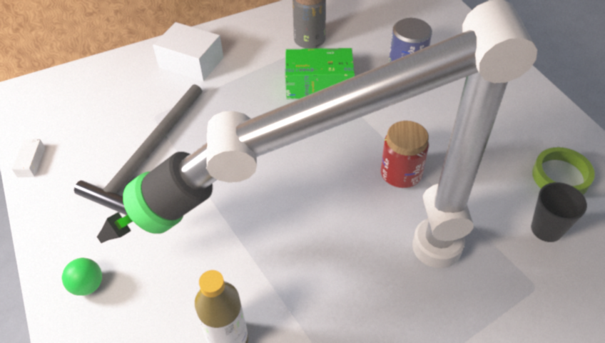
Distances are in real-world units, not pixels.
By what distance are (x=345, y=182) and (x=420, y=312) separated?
26.2 centimetres

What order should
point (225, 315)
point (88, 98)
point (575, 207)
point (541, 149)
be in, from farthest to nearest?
point (88, 98)
point (541, 149)
point (575, 207)
point (225, 315)

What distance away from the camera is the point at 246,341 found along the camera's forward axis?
0.81 m

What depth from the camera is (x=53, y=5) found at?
1.12 meters

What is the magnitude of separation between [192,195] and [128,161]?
0.35 meters

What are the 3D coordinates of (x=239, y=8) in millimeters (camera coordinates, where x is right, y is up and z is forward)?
(-142, 368, 1307)

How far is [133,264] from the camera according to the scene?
0.91m

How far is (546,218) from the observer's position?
0.87m

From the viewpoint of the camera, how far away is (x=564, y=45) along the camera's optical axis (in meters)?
2.49

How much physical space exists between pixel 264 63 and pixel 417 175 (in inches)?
16.77

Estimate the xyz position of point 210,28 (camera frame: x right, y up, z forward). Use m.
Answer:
(-0.204, 0.316, 1.282)

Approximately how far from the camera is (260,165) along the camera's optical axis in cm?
103.0

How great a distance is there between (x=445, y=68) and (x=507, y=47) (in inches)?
2.50

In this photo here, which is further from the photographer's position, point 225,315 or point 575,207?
point 575,207

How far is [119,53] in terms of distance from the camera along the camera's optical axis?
1.23 meters

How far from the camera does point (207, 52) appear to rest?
115.0 centimetres

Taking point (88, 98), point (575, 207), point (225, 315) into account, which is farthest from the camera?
point (88, 98)

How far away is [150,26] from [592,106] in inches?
69.87

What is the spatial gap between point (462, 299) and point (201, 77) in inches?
25.79

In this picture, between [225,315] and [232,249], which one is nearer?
[225,315]

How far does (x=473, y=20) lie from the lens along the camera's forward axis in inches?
23.62

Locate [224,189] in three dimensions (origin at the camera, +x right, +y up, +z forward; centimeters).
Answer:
(-13.5, -3.0, 99.9)
